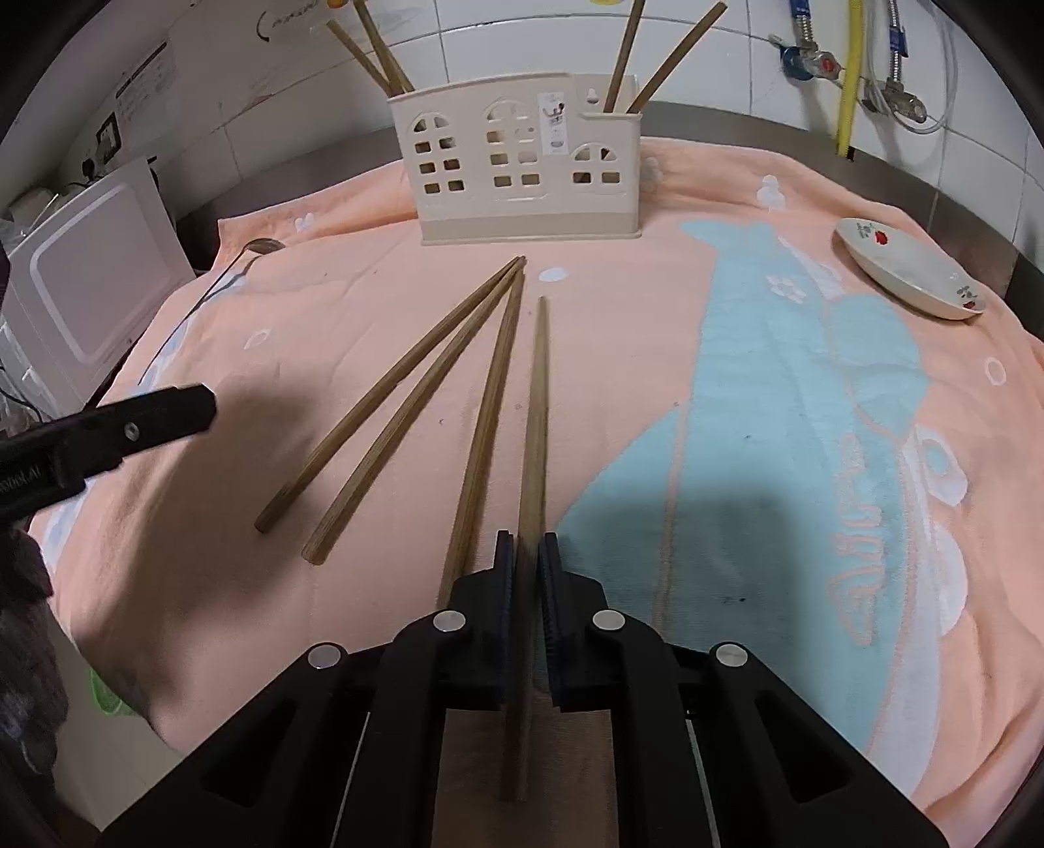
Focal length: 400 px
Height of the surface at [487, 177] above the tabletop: 57 mm
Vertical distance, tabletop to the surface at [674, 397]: 0 mm
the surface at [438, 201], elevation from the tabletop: 39 mm
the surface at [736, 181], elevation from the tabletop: 36 mm
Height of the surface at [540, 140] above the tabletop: 84 mm
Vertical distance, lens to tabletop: 124 mm
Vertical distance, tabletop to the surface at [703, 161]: 54 mm
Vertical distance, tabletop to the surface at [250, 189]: 98 mm
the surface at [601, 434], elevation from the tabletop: 0 mm
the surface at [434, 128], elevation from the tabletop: 106 mm
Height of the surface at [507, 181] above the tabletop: 51 mm
